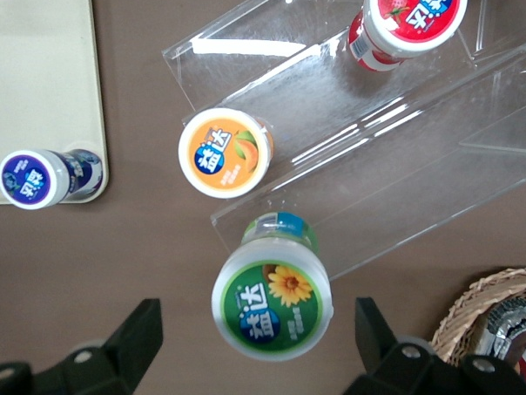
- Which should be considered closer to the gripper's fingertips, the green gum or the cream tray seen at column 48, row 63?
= green gum
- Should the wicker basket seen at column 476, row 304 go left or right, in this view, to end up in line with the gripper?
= left
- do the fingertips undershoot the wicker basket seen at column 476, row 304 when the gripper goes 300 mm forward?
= no
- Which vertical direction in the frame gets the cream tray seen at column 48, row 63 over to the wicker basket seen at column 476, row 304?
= down
